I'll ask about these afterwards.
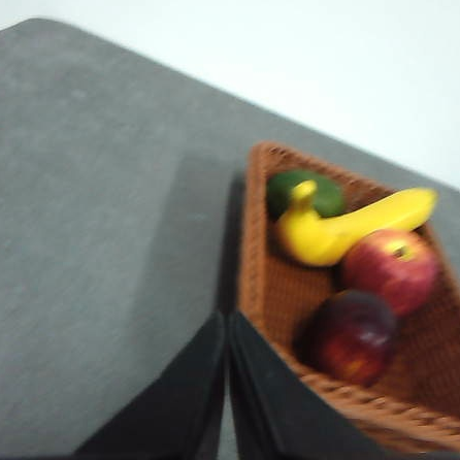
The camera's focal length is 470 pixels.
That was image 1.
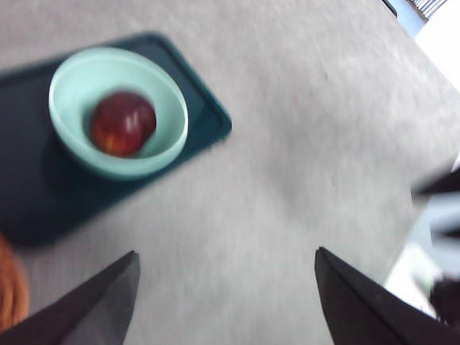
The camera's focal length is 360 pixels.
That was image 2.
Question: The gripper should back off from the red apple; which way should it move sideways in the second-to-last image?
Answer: left

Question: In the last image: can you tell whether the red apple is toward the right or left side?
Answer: left

